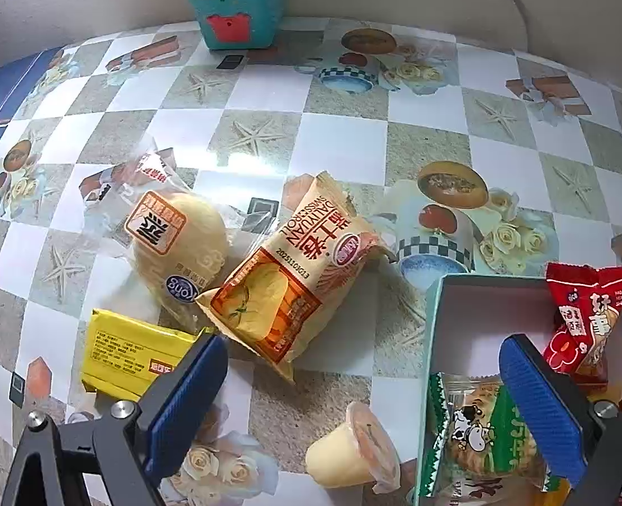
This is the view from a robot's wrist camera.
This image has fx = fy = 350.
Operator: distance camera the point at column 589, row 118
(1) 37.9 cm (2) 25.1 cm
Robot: (2)
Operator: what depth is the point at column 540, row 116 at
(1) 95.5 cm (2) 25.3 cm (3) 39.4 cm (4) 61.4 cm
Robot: (2)
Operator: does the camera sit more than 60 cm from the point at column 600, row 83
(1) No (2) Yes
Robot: (1)
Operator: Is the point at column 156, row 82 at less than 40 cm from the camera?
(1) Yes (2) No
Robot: (1)
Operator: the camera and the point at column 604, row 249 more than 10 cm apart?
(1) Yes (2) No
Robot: (1)
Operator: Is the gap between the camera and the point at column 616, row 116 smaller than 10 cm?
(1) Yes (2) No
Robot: (2)
